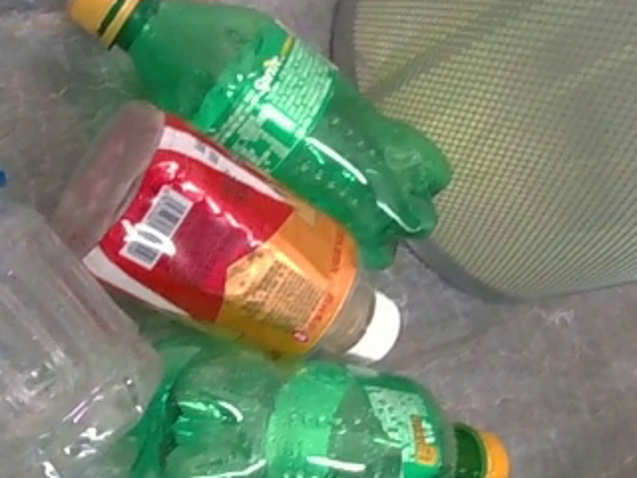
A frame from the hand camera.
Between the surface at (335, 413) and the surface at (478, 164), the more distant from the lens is the surface at (478, 164).
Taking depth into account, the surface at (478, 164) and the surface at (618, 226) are 2.4 inches apart.
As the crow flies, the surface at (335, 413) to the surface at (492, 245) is 5.6 inches.
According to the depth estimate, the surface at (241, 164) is 10.1 inches from the camera.
